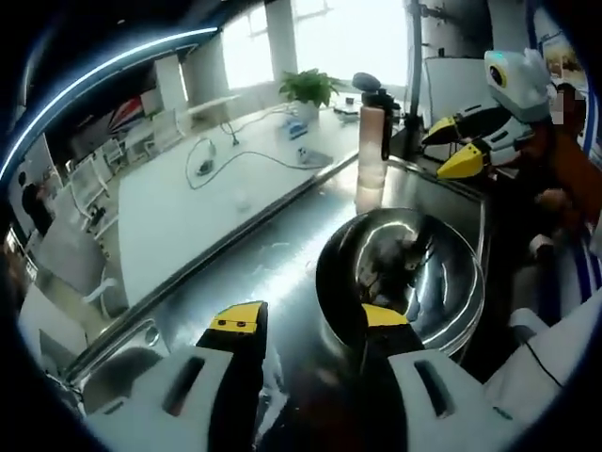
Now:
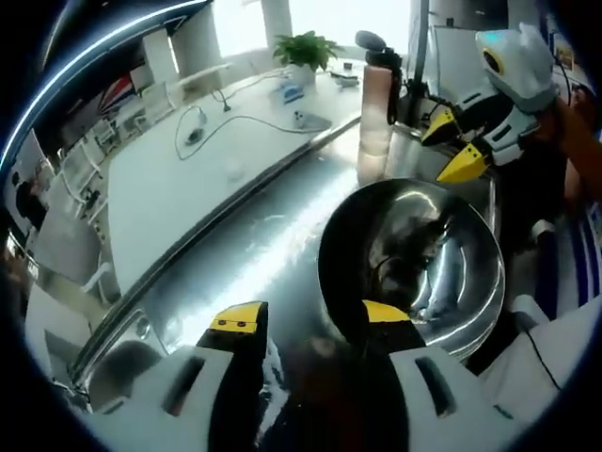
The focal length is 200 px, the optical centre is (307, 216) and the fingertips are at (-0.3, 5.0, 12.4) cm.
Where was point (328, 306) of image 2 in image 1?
[327, 319]
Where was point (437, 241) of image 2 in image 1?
[421, 261]
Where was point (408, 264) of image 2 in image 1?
[396, 281]
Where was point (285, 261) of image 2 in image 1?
[290, 283]
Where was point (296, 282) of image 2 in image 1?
[300, 302]
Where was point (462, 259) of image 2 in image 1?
[443, 272]
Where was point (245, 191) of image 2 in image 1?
[253, 221]
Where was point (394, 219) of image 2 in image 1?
[382, 242]
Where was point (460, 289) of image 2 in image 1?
[443, 298]
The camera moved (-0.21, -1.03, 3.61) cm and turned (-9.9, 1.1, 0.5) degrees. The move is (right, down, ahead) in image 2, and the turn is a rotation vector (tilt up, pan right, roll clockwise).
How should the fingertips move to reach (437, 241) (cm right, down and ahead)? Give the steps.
Same point in image 1: (421, 261)
Lens distortion: too large to triangulate
Estimated depth ≈ 18.3 cm
Right of the camera ≈ 14.3 cm
Down from the camera ≈ 2.7 cm
Offset = (right, down, depth) - fingertips = (14.3, 2.7, 18.3) - (-0.3, 5.0, 12.4) = (14.6, -2.3, 5.9) cm
Between the fingers? no
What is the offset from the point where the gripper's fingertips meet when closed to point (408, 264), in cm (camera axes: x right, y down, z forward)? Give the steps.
Same point in image 1: (396, 281)
Lens distortion: too large to triangulate
Estimated depth ≈ 19.9 cm
Right of the camera ≈ 11.4 cm
Down from the camera ≈ 5.3 cm
Offset = (right, down, depth) - fingertips = (11.4, 5.3, 19.9) - (-0.3, 5.0, 12.4) = (11.7, 0.3, 7.5) cm
Between the fingers? no
